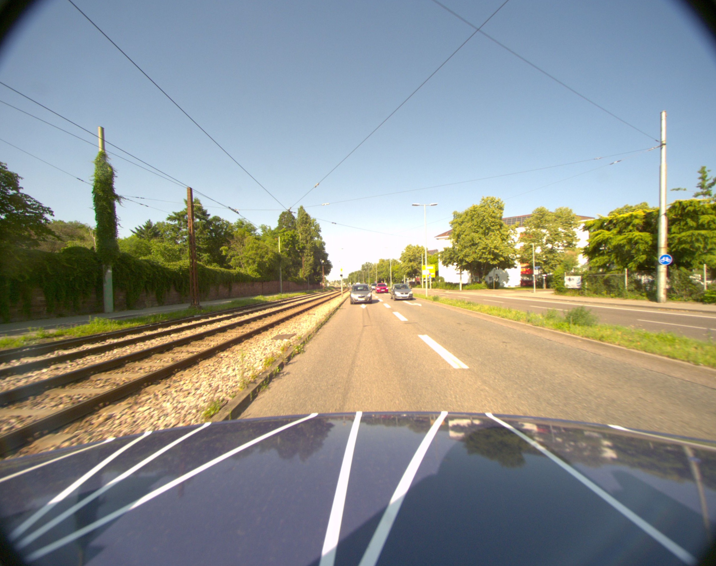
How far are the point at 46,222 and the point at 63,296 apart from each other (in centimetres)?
577

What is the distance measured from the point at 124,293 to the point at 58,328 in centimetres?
643

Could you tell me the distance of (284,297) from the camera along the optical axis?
99.9 feet

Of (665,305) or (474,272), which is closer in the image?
(665,305)

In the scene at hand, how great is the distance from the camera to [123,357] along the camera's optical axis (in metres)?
6.29

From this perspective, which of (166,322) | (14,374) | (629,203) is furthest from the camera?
(629,203)

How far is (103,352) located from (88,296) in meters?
10.9

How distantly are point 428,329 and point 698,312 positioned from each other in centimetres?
1397

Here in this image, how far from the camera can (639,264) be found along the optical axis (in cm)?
1850

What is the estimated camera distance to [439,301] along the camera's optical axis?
696 inches

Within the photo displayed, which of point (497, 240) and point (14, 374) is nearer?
point (14, 374)

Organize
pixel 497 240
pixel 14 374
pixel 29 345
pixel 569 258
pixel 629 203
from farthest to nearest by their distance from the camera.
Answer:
pixel 629 203 > pixel 497 240 > pixel 569 258 > pixel 29 345 > pixel 14 374

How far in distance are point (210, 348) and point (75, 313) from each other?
1189 cm

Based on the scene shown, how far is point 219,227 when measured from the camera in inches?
2095

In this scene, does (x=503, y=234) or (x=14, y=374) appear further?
(x=503, y=234)

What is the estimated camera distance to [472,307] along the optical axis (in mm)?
13407

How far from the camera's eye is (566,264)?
25.5 metres

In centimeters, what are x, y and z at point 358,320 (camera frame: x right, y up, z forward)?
(5, -172, 1146)

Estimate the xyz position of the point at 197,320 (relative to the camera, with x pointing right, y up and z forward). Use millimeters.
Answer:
(-7724, -1800, 12168)

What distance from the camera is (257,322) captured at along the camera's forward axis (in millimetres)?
11511

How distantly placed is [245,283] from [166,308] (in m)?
15.2

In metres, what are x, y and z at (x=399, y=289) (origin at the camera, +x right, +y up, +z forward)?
(3.76, -0.62, 22.43)

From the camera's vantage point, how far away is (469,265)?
4346cm
